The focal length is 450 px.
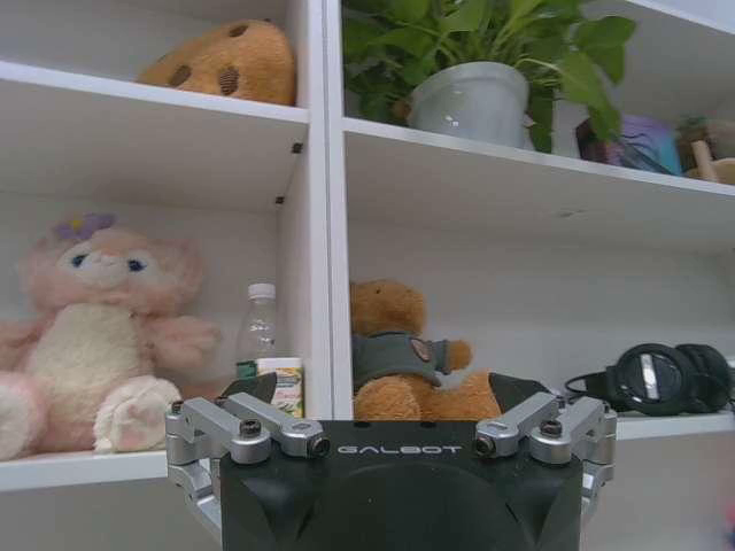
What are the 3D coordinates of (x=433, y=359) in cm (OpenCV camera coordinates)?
(9.7, 11.1, 60.2)

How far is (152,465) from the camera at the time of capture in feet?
1.159

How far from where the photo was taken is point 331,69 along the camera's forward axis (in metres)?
0.521

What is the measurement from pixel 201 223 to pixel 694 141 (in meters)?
0.942

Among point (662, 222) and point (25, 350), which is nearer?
point (25, 350)

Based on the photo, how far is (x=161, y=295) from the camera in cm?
52.0

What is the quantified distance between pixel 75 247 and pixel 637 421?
67.1 centimetres

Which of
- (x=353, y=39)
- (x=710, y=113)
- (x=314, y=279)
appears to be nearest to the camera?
(x=314, y=279)

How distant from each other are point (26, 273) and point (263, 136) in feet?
0.996

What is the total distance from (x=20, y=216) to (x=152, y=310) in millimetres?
253

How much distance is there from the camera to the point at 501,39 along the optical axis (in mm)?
595

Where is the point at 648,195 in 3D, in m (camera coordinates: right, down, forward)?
(0.443, -0.125, 0.688)

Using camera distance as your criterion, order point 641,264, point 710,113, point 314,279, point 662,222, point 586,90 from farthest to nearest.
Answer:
point 710,113 > point 641,264 > point 662,222 > point 586,90 > point 314,279

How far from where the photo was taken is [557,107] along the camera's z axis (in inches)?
37.39

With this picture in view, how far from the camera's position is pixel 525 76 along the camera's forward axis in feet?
2.113

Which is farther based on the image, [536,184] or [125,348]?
[536,184]

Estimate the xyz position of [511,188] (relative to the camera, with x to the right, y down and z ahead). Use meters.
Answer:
(0.217, -0.127, 0.649)

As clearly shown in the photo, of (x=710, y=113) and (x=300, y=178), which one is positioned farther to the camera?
(x=710, y=113)

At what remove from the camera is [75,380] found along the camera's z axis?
42.6 centimetres

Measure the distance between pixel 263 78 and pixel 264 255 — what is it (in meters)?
0.247

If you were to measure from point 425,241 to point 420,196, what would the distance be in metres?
0.130

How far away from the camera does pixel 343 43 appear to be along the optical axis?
60.2 cm

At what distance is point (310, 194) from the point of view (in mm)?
471
